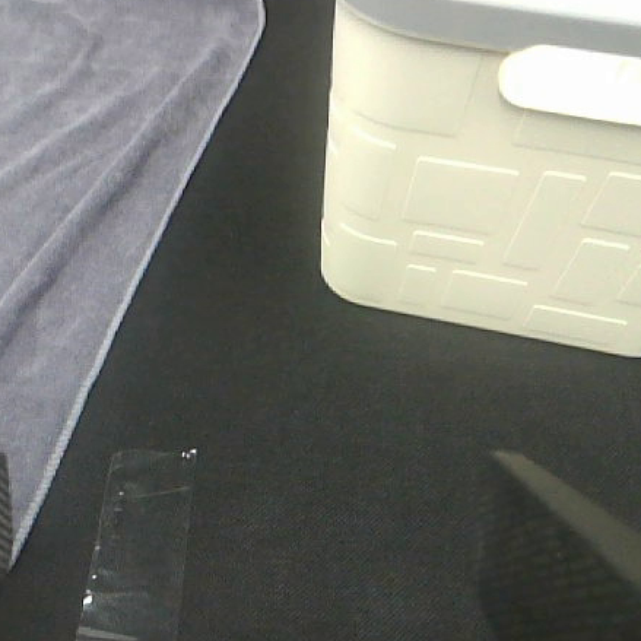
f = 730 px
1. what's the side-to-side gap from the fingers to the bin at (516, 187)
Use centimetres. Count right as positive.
+13.5
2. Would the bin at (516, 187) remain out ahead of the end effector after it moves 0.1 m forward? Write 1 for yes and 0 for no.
1
